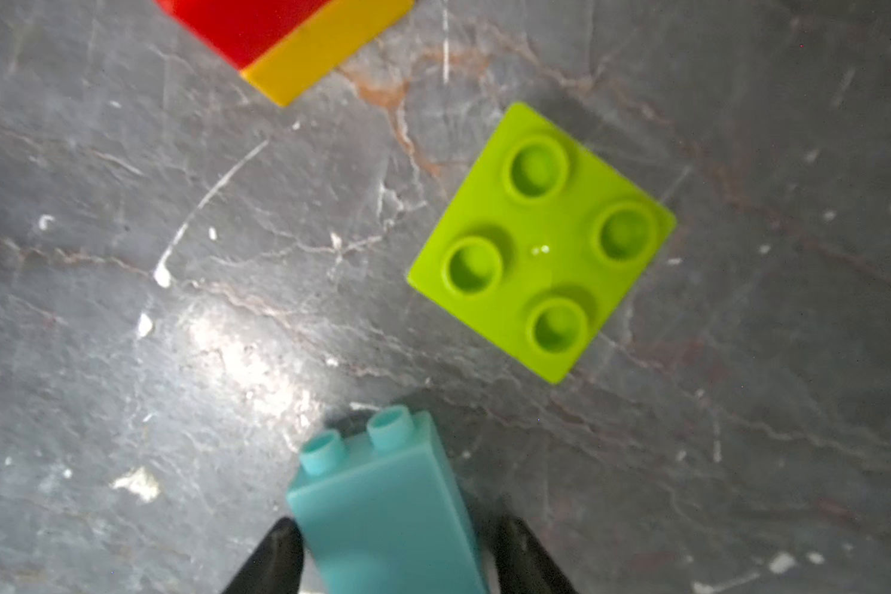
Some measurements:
Suppose the lime brick seen at (547, 237) gets packed so it sits right over the glossy blue oblong brick seen at (372, 494). In the photo, does the lime brick seen at (547, 237) move left or right? -> left
From the camera's view, which way should the lime brick seen at (547, 237) be slid if it is meant to get closer to the glossy blue oblong brick seen at (372, 494) sideways: right or left? -> left
